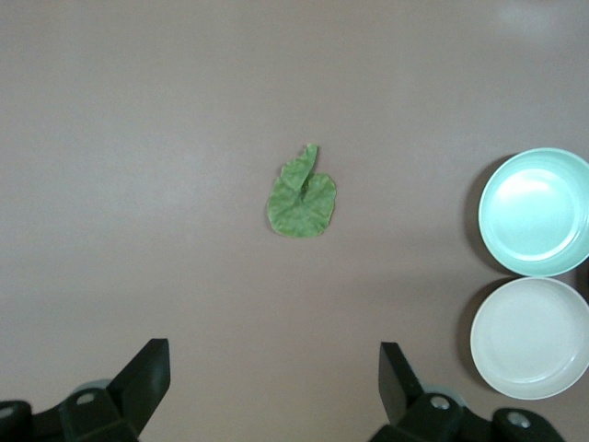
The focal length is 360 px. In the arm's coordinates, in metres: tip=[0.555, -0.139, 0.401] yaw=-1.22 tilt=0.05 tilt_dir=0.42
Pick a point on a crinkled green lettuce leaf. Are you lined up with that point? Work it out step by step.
Crinkled green lettuce leaf: at (301, 202)
Spot straight below the gripper: (292, 255)
Gap right in the picture ≈ 0.016 m
Gap up in the picture ≈ 0.085 m
Picture right, in the arm's axes = (cos(yaw), sin(yaw)) = (cos(-1.22), sin(-1.22)) = (0.344, -0.939)
Picture up, in the arm's axes = (-sin(yaw), cos(yaw)) = (0.939, 0.344)
Move = gap right * picture right + gap up * picture up = 0.016 * (0.344, -0.939) + 0.085 * (0.939, 0.344) = (0.085, 0.014) m
New position = tip + move = (0.555, -0.139) + (0.085, 0.014) = (0.640, -0.125) m
Distance to move = sqrt(0.085^2 + 0.014^2) = 0.086 m
Lined up (within 0.02 m)? 0.086 >= 0.02, so no
